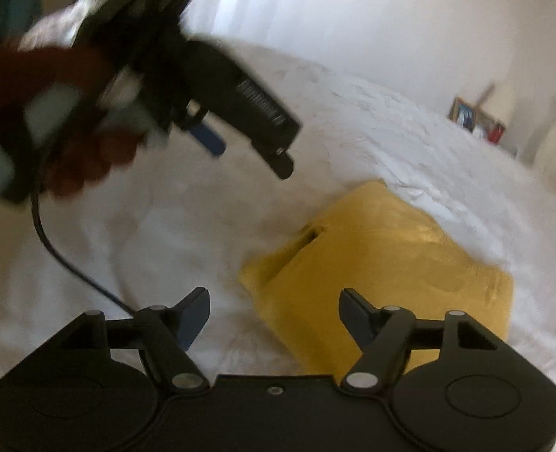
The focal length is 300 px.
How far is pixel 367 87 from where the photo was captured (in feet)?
2.12

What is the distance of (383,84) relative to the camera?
133.2 centimetres

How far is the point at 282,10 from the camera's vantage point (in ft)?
3.52

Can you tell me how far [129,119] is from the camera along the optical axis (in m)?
0.14

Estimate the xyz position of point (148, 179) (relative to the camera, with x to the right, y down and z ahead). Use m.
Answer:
(-0.102, -0.037, 0.217)

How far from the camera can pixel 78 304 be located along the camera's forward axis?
130mm

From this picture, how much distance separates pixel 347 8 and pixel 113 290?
143.8 centimetres

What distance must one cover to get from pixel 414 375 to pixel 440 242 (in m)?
0.22

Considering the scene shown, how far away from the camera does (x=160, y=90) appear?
0.14m

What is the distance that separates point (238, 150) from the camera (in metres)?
0.28

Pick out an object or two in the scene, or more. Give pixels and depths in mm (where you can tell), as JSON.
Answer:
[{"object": "yellow garment", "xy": [384, 262], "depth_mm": 197}, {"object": "dark red sleeve", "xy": [30, 92]}]

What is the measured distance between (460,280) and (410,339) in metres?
0.17

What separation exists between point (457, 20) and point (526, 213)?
124.2 cm

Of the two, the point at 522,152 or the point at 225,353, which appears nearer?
the point at 225,353

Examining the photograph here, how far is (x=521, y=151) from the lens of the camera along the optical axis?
1.16 meters

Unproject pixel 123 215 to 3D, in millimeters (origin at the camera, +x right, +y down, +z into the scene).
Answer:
(-105, -8, 184)

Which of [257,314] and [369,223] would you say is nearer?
[257,314]

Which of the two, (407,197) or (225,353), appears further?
(407,197)
